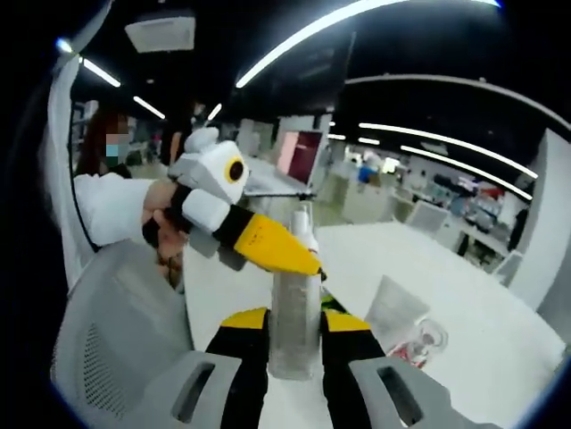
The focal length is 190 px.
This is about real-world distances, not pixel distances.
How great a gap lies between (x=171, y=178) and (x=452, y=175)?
533.0 cm

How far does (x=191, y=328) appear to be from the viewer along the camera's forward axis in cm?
24.3

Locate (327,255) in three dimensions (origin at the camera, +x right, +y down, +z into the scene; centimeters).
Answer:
(9.5, 9.8, 57.2)

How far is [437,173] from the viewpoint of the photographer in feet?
12.22

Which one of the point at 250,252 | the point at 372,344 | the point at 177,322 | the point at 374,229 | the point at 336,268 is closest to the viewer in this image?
the point at 372,344

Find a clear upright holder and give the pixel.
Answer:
(434,336)

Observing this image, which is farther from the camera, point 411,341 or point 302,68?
point 302,68

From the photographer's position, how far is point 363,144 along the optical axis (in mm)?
4555

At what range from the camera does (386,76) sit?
211.5 centimetres

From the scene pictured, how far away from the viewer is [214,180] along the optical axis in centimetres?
16.6

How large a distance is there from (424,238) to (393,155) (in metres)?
4.31

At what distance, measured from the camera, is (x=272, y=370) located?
8.2 centimetres

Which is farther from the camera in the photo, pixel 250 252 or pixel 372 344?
pixel 250 252

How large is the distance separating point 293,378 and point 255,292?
1.012 feet

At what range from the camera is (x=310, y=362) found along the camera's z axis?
8.1 centimetres

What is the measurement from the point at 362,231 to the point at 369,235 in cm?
4.1

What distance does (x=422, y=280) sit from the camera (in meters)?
0.51

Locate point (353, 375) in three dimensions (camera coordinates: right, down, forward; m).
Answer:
(0.019, 0.050, 0.045)
